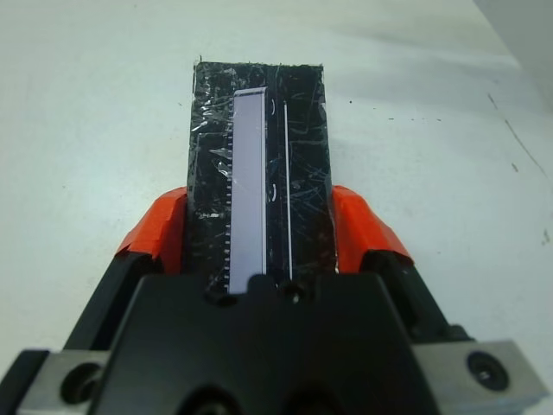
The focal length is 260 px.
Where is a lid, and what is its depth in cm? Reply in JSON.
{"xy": [260, 173], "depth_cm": 11.2}
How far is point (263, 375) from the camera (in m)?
0.043
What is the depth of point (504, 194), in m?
0.164
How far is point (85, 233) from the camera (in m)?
0.147
